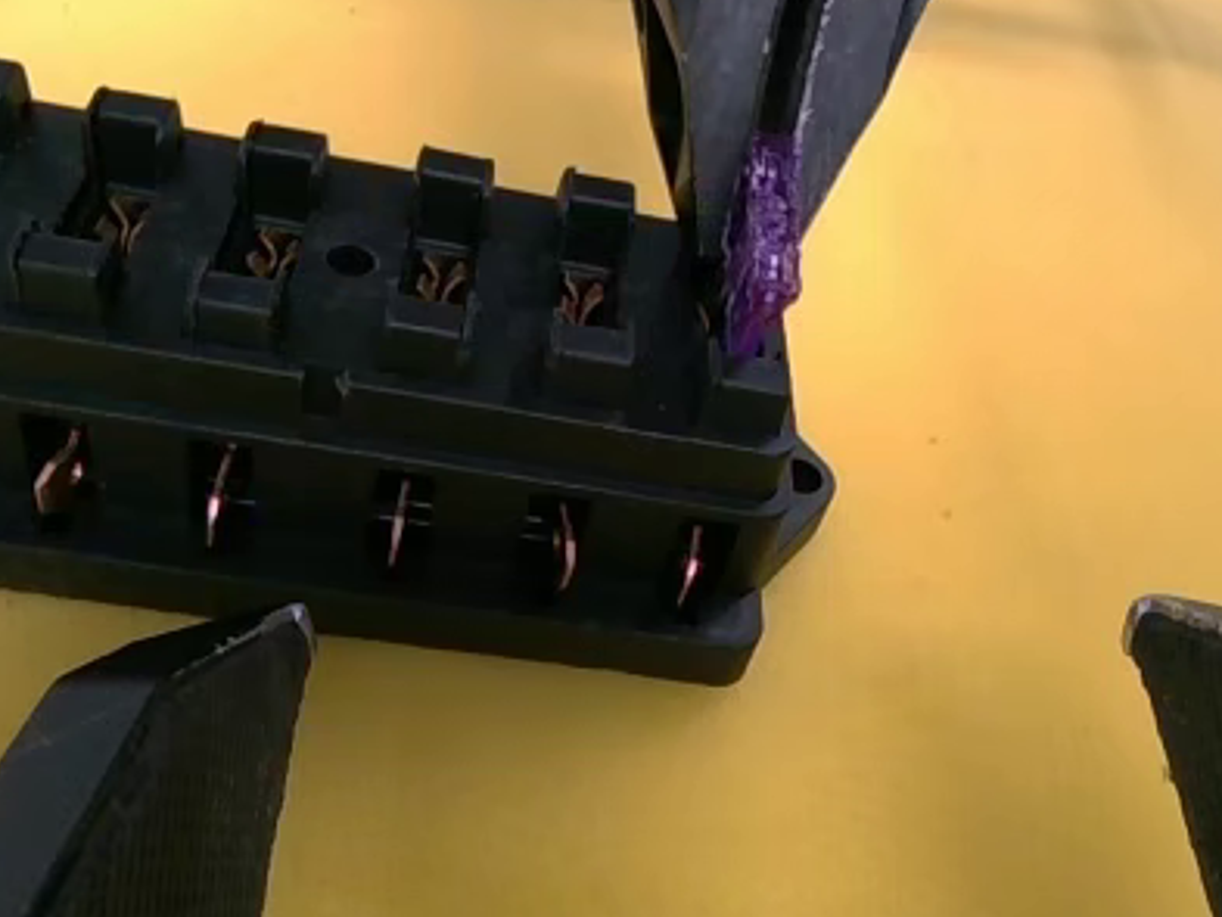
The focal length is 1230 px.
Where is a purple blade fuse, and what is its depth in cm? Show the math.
Location: (766, 228)
Endpoints: (763, 135), (763, 340)
Size in pixels = 340 - 135 = 205 px
True size ~ 1.9 cm
Distance from the camera = focal length * true size / size in pixels = 1230 * 1.9 / 205 = 11.4 cm
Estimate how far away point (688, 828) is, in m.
0.12
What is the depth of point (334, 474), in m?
0.11
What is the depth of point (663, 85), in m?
0.12
